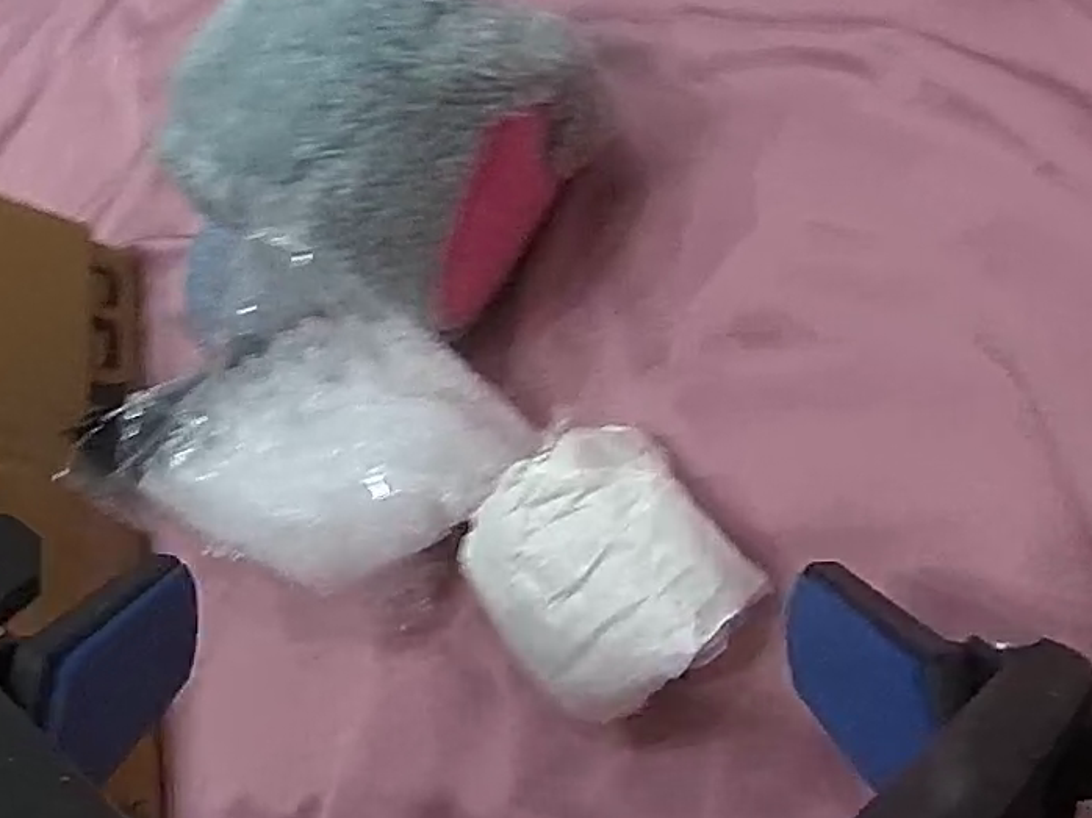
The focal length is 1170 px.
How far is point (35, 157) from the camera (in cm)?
44.8
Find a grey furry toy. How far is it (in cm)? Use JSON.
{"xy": [384, 121], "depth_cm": 19.4}
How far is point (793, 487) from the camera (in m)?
0.187
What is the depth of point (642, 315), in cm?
22.1
